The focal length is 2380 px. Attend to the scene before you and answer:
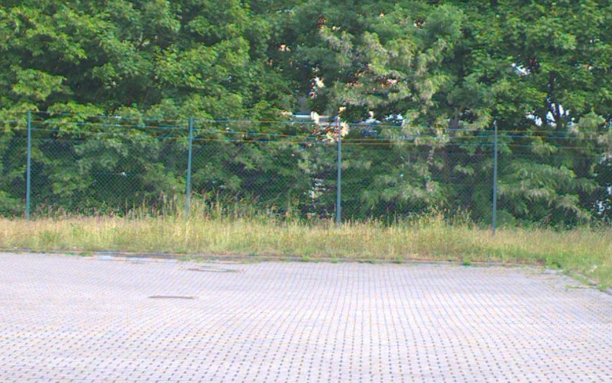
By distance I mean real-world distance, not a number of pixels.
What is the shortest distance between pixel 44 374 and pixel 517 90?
39374 millimetres

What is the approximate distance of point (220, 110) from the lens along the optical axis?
57569 mm

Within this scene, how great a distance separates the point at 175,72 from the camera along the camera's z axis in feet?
196

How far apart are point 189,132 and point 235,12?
3366mm

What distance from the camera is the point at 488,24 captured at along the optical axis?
192 ft

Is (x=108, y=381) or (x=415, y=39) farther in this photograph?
(x=415, y=39)

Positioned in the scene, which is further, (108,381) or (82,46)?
(82,46)

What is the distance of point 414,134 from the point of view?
57.6 meters

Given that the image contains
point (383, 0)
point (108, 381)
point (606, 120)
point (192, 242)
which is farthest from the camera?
point (383, 0)

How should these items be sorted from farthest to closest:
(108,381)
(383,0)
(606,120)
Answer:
(383,0) → (606,120) → (108,381)

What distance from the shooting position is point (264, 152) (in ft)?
193

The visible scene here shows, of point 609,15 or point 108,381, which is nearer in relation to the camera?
point 108,381

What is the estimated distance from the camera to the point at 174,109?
57.6 meters

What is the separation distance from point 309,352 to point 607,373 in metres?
2.84

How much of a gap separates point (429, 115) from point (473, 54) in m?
2.62

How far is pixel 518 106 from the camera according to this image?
189 feet

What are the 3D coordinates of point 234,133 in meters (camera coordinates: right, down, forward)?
(-1.73, -1.40, 57.73)

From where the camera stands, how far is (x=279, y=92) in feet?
197

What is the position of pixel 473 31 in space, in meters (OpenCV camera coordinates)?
(4.09, -3.85, 57.84)

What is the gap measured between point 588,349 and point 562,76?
3653 centimetres

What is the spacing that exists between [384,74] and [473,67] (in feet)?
7.27

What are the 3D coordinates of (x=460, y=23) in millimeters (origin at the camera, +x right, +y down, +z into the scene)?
(3730, -4044, 57633)

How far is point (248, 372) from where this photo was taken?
61.6 feet
